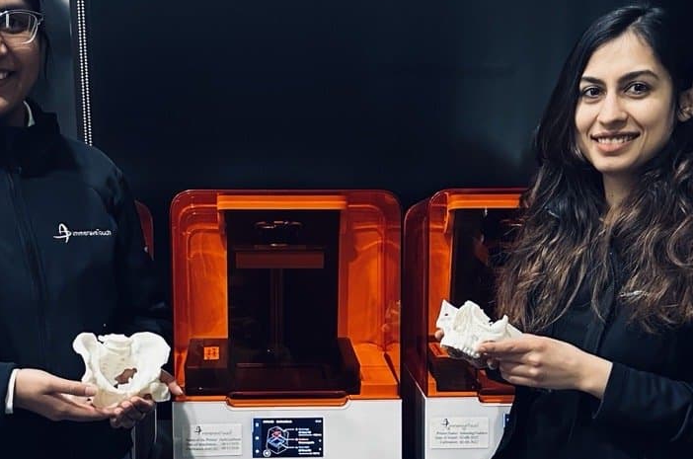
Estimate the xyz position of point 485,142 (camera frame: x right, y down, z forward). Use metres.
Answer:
(0.29, -0.18, 1.76)

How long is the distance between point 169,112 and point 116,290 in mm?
609

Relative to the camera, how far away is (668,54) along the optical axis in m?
1.08

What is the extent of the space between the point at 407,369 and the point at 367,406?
0.20 meters

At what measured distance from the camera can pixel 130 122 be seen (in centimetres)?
168

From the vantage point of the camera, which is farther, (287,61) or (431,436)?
(287,61)

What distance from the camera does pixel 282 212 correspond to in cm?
145

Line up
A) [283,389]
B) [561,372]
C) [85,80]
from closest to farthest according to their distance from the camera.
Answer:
1. [561,372]
2. [283,389]
3. [85,80]

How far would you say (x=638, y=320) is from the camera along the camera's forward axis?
1054mm

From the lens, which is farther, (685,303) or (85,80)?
(85,80)

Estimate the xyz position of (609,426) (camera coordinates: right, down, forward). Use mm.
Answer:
(334, 251, 1069)

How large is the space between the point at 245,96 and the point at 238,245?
0.39 meters

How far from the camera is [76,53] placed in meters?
1.66

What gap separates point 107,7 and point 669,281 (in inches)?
47.1

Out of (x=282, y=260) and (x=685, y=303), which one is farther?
(x=282, y=260)

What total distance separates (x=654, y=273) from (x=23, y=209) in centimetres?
81

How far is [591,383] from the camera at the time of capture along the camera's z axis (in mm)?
1024

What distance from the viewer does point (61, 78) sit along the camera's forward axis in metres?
1.66

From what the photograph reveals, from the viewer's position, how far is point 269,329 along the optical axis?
4.91ft

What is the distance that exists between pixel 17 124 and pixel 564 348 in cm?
79

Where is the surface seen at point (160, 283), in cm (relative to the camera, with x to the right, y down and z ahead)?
(-29, 8, 126)

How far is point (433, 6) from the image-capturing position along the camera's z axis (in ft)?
5.62

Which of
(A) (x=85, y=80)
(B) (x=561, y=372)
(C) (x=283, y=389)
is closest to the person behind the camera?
(B) (x=561, y=372)
